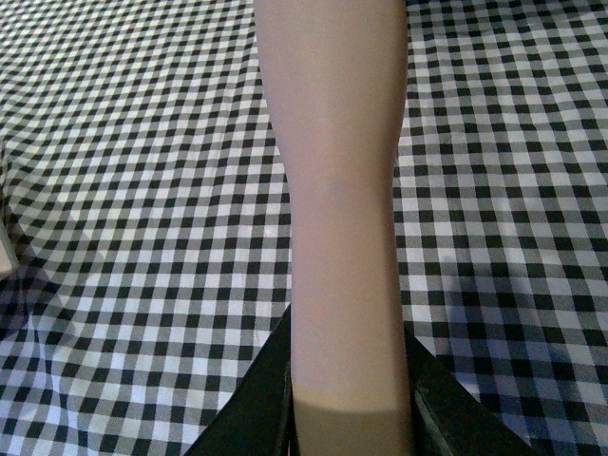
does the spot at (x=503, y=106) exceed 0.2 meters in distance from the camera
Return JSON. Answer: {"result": true}
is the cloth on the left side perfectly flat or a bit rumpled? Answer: a bit rumpled
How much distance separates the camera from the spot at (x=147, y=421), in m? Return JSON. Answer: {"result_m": 0.238}
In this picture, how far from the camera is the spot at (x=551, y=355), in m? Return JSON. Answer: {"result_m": 0.215}
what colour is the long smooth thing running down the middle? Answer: it's a pale pinkish beige.
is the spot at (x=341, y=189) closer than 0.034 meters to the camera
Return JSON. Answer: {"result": false}
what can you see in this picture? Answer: a checked cloth, a long smooth beige object, black gripper parts at the bottom
